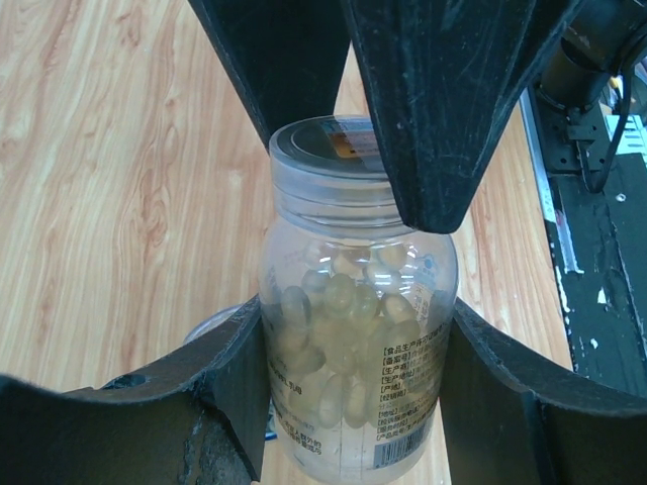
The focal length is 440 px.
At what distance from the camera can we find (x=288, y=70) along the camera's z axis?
0.333ft

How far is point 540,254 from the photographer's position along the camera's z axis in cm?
38.6

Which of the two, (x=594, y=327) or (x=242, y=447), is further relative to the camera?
(x=594, y=327)

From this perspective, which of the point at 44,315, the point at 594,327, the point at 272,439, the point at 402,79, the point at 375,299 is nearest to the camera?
the point at 402,79

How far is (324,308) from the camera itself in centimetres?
9.5

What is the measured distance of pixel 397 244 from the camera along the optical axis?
0.091 metres

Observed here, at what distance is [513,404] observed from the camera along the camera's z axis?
0.070m

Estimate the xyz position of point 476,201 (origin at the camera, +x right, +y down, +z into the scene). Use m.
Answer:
(0.147, -0.039, 0.410)

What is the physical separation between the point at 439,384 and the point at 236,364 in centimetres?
5.8

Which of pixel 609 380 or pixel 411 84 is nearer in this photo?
pixel 411 84

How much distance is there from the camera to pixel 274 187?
96 millimetres

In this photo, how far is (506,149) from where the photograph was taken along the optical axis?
43.2cm

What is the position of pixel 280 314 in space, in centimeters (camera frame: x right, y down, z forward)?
(-1.0, 1.7, 10.4)

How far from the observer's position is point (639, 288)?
36.6 cm

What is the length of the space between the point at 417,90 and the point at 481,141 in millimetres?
21

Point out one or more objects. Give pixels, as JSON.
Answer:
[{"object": "clear bottle", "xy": [361, 333]}]

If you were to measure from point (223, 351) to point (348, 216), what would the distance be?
38mm

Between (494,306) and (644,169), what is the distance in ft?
0.734
